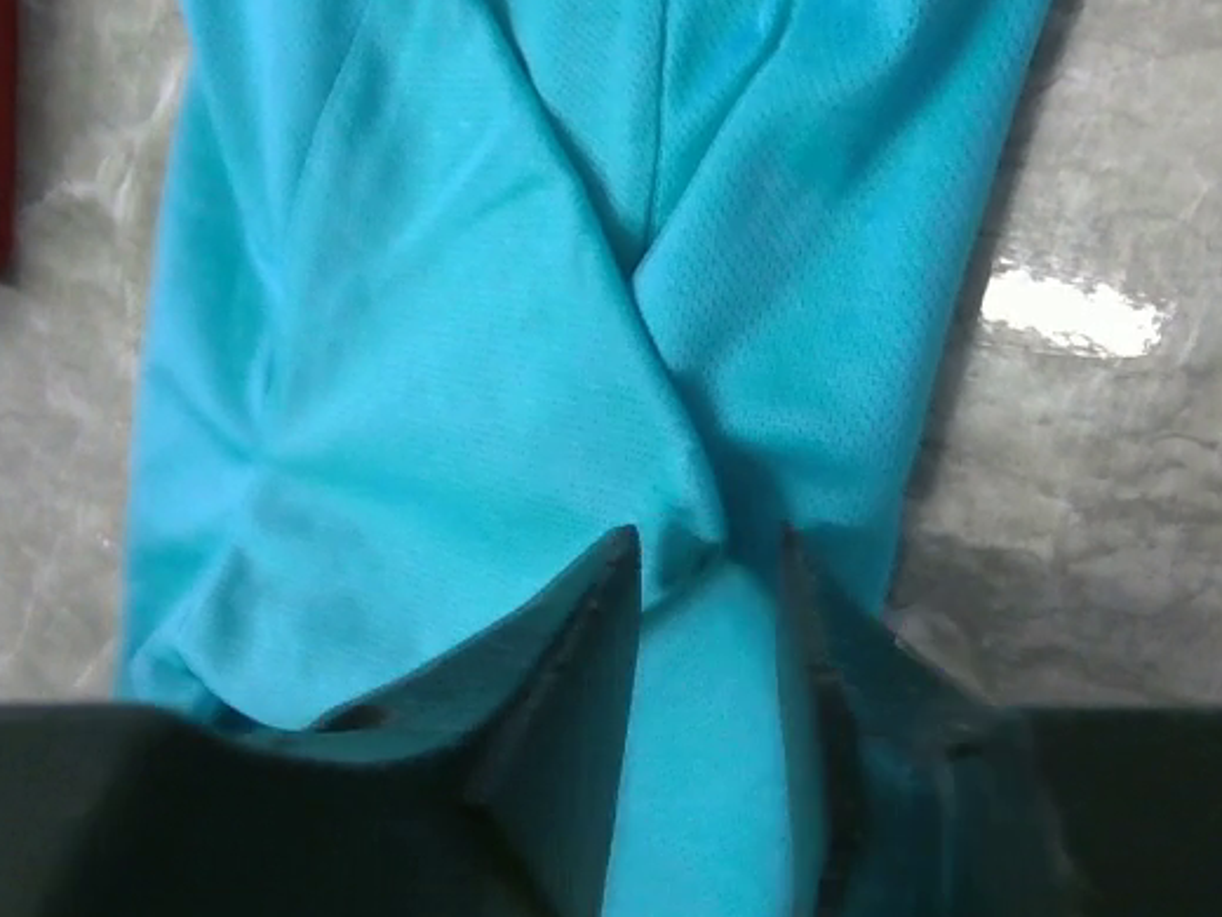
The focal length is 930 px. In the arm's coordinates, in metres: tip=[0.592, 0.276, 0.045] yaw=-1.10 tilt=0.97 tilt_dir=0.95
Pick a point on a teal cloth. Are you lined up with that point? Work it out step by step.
Teal cloth: at (438, 278)
Going straight down, the gripper lands at: (733, 544)
Gap right in the image ≈ -0.074 m
Gap up in the image ≈ 0.049 m
Image right, in the arm's axes = (cos(yaw), sin(yaw)) = (cos(-1.10), sin(-1.10)) = (0.454, -0.891)
Image up, in the arm's axes = (-sin(yaw), cos(yaw)) = (0.891, 0.454)
Move = gap right × image right + gap up × image up = -0.074 × (0.454, -0.891) + 0.049 × (0.891, 0.454) = (0.010, 0.088) m
Target = tip + move = (0.592, 0.276) + (0.010, 0.088) = (0.602, 0.364) m
Length of the move = √(0.010² + 0.088²) = 0.089 m
Lined up (within 0.02 m)? 0.089 ≥ 0.02, so no
